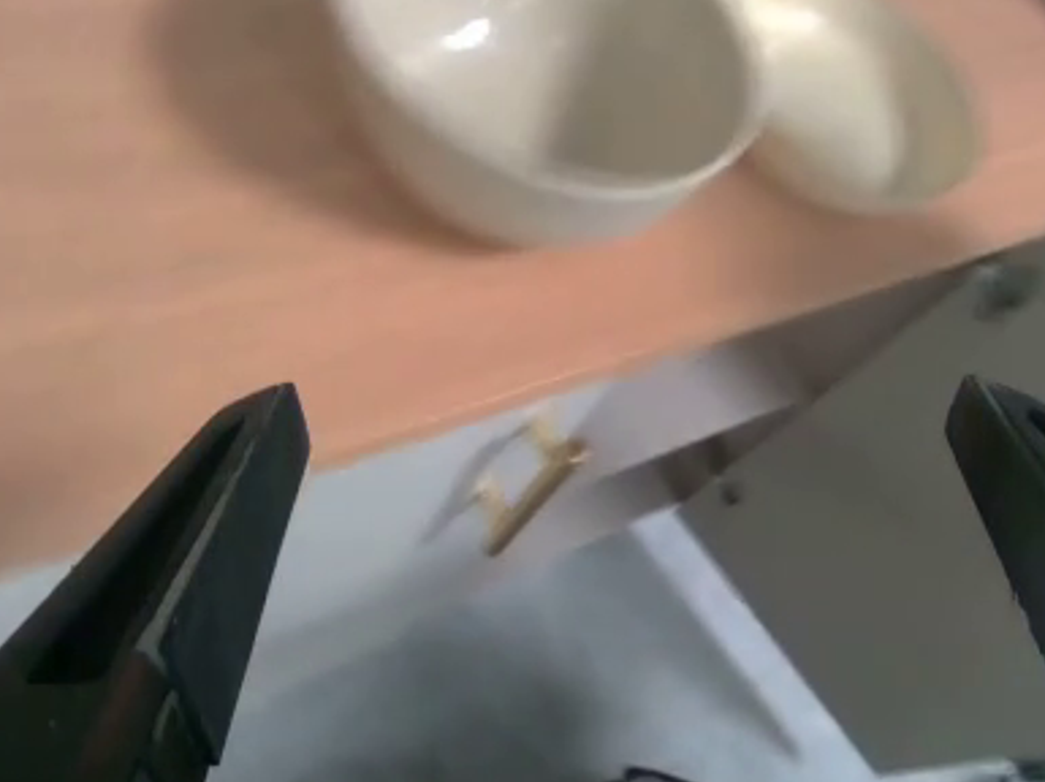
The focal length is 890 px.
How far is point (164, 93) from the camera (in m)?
0.294
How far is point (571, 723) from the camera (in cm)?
104.1
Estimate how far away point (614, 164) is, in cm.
34.7
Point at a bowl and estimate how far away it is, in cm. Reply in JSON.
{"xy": [549, 61], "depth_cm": 35.5}
